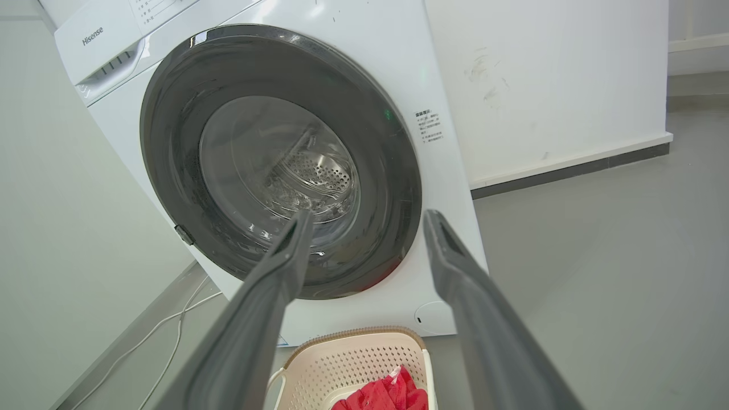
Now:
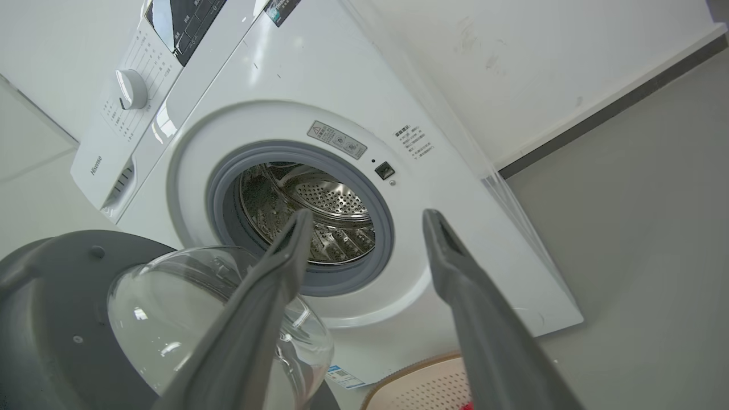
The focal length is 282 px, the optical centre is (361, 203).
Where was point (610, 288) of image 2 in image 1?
[528, 310]
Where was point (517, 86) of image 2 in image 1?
[503, 125]
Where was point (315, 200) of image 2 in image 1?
[291, 162]
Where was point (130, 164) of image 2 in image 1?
[132, 49]
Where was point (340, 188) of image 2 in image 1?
[321, 158]
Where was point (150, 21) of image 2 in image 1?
out of view
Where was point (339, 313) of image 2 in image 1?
hidden
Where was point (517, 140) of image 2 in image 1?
[487, 171]
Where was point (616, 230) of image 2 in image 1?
[545, 267]
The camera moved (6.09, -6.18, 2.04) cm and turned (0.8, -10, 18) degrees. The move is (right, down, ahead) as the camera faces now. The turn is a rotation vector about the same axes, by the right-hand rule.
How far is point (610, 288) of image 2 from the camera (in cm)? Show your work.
In image 1: (528, 310)
Lens distortion: too large to triangulate
Estimated depth ≈ 54.4 cm
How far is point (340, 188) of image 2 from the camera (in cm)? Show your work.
In image 1: (321, 158)
Lens distortion: small
Without the rotation = (321, 158) rotated by (-0.8, 10, -18) degrees = (359, 169)
Parallax in x = 359 - 340 = 19 px
Pixels from centre = 359 - 361 = -2 px
Depth = (focal length · move right - pixels from centre · move ahead) / parallax = (282 · 6.09 - (-2) · 2.04) / 19 = (1717.38 - (-4.08)) / 19 = 1721.46 / 19 = 90.6 cm
